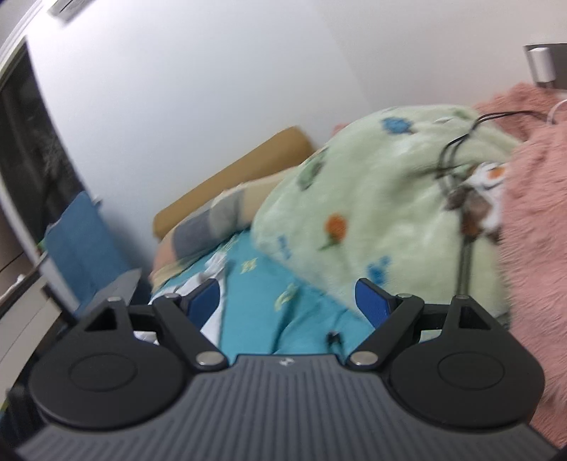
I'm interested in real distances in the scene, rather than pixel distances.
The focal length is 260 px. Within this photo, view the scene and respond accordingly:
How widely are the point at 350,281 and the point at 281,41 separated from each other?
1.156 m

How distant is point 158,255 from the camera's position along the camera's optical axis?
883mm

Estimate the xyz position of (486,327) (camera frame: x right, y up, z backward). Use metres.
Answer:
(0.065, -0.036, -0.062)

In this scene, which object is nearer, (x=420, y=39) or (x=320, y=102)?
(x=420, y=39)

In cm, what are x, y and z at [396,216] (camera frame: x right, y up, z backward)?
(13.4, 0.1, -30.3)

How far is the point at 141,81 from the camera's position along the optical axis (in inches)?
40.40

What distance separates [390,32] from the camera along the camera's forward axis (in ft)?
2.130

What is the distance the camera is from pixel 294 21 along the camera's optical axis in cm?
100.4

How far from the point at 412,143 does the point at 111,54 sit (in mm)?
1454

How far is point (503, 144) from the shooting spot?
28.0 cm

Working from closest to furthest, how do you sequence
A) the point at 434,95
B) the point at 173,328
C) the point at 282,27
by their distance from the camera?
1. the point at 173,328
2. the point at 434,95
3. the point at 282,27

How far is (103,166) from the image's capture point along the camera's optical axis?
3.760 ft

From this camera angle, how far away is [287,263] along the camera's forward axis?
504 mm

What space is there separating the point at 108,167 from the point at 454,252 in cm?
148.5

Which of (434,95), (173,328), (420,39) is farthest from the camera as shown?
(434,95)

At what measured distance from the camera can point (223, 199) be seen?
2.935 ft

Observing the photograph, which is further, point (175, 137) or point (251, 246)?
point (175, 137)

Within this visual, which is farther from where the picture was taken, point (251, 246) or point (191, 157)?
point (191, 157)

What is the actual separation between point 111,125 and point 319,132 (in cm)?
107.6

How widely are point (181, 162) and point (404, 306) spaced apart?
4.178 feet

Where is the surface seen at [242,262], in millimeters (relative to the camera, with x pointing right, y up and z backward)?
(-117, -119, -686)

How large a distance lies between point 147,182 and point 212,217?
23.51 inches

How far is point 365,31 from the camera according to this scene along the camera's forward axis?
30.23 inches
